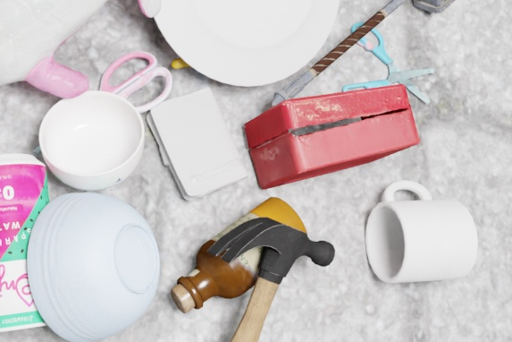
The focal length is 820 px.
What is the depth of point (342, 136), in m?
0.863
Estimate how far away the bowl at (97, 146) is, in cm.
83.7
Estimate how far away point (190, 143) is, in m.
0.894
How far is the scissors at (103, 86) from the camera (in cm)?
88.8
